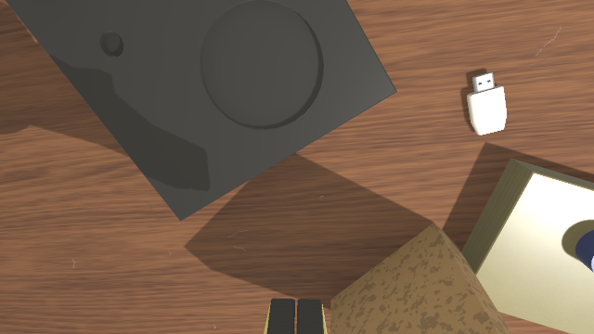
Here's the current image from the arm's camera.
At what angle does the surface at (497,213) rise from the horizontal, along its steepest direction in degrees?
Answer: 90
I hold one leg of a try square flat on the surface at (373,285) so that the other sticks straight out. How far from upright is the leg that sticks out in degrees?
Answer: 90
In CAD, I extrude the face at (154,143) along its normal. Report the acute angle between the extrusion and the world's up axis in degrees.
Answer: 0
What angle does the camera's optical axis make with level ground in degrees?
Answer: 70
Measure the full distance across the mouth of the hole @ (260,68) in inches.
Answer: 2.2
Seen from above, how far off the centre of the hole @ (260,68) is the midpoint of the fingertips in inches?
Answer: 3.0
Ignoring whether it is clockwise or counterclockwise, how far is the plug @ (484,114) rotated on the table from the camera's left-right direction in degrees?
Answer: 73
